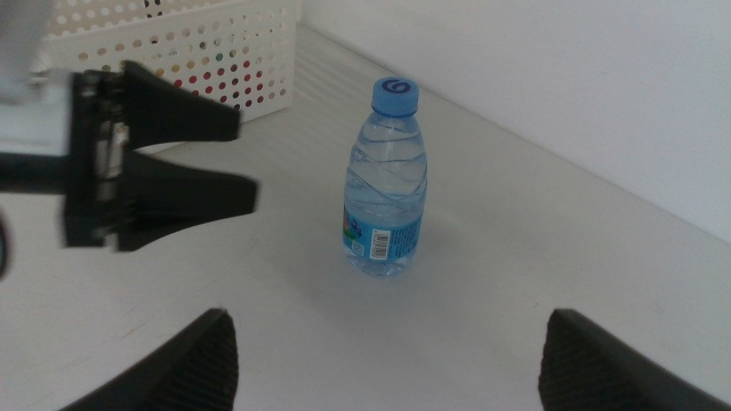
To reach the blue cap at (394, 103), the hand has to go right.
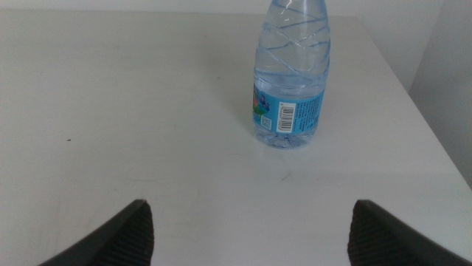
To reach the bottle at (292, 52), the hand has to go right.
